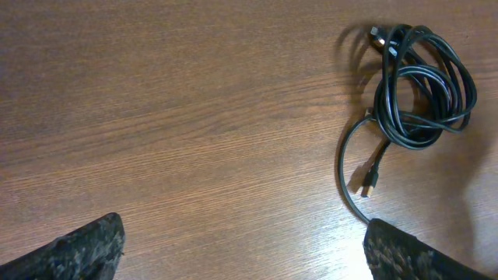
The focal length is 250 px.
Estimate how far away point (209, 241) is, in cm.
25.9
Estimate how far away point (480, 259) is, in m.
0.323
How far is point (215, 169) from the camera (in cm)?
26.6
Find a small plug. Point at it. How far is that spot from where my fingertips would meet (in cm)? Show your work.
Where the fingertips would meet: pixel (247, 230), depth ≈ 9.5 cm
Small plug: pixel (372, 175), depth ≈ 29.1 cm
Ahead = object depth - fingertip depth = 29.1 - 9.5 = 19.6 cm
Right of the fingertips ≈ 14.3 cm
Down from the fingertips ≈ 0.6 cm
Distance = √(ahead² + right² + down²) = √(19.6² + 14.3² + 0.6²) = 24.3 cm
